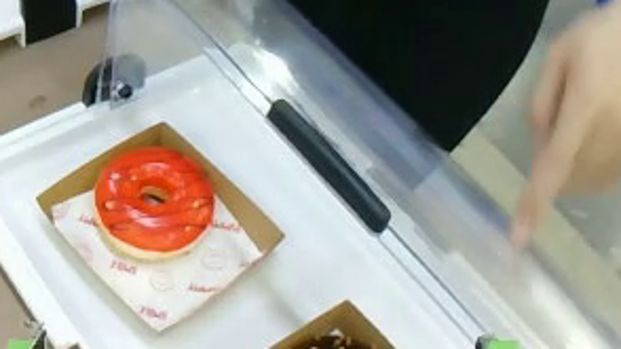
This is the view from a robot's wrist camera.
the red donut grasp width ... 3 inches
